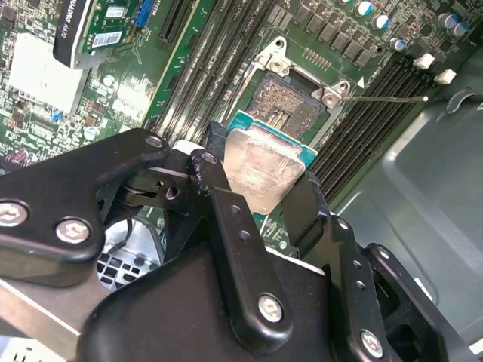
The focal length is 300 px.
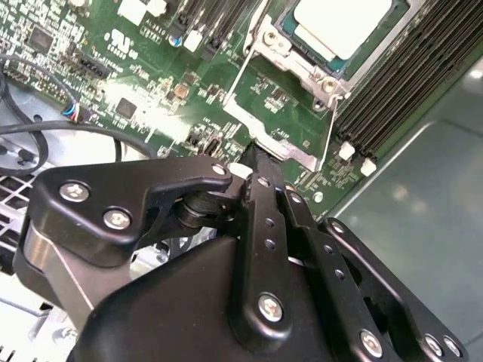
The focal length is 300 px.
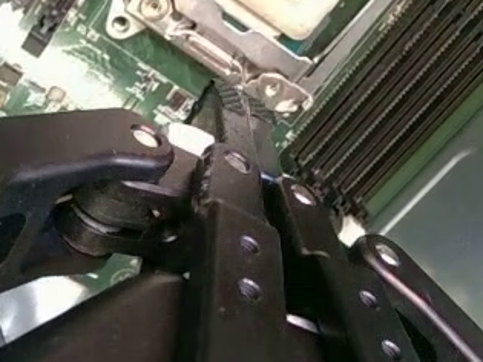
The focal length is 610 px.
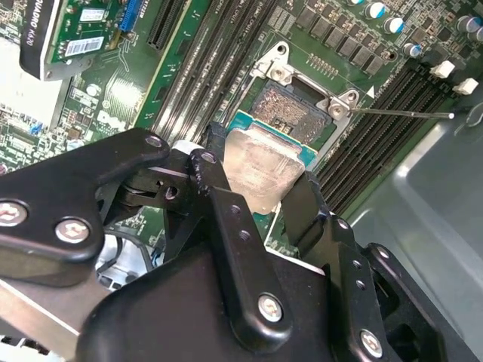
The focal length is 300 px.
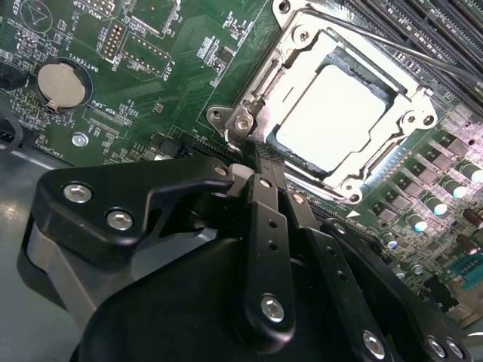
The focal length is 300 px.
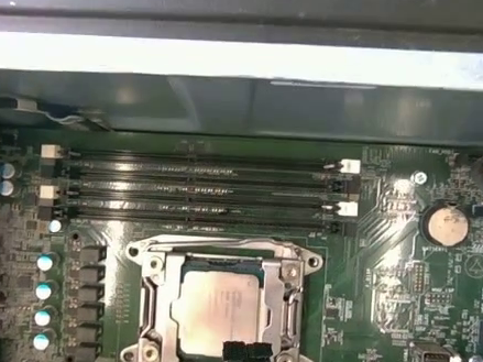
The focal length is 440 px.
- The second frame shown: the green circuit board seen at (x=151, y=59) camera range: 7.0 in
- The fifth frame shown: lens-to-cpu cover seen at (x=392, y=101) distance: 5.6 in
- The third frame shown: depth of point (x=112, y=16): 7.3 in
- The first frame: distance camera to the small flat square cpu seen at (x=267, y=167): 5.7 in
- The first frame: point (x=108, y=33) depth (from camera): 6.2 in
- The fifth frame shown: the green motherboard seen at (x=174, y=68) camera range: 5.3 in
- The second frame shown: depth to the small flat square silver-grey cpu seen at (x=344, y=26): 6.5 in
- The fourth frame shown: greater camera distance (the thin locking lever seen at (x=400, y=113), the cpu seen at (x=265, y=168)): the thin locking lever
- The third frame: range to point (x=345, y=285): 3.8 in
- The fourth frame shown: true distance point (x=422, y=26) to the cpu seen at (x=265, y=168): 5.2 in
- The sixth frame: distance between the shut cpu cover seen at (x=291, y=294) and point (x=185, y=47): 6.6 in
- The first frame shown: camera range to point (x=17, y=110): 8.9 in
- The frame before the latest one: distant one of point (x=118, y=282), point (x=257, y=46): point (x=257, y=46)
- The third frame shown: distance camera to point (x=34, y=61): 7.6 in
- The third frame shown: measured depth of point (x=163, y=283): 3.4 in
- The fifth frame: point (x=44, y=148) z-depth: 6.0 in
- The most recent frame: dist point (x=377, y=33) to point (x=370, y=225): 6.3 in
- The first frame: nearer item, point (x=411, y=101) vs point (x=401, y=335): point (x=401, y=335)
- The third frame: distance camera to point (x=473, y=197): 8.0 in
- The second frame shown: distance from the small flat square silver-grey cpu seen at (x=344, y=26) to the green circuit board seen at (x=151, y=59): 4.4 in
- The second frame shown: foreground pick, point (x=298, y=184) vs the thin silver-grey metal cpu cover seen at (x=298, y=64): the thin silver-grey metal cpu cover seen at (x=298, y=64)
